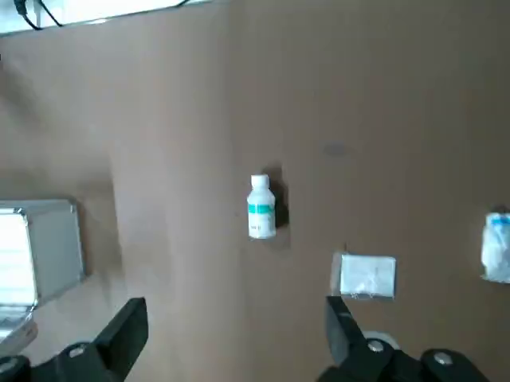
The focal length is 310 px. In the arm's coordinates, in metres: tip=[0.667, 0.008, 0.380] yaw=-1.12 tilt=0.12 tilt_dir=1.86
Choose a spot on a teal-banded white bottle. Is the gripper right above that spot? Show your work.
Teal-banded white bottle: pixel (260, 211)
Where the gripper would land: (278, 202)
Offset right in the picture ≈ -0.024 m
Offset up in the picture ≈ -0.007 m
Picture right, in the arm's axes = (cos(yaw), sin(yaw)) = (cos(-1.12), sin(-1.12)) = (0.436, -0.900)
Picture up, in the arm's axes = (-sin(yaw), cos(yaw)) = (0.900, 0.436)
Move = offset right · picture right + offset up · picture up = -0.024 · (0.436, -0.900) + (-0.007) · (0.900, 0.436) = (-0.017, 0.019) m
New position = tip + move = (0.667, 0.008) + (-0.017, 0.019) = (0.650, 0.027) m
Length of the move = √((-0.017)² + 0.019²) = 0.025 m
Lined up (within 0.02 m)? 0.025 ≥ 0.02, so no
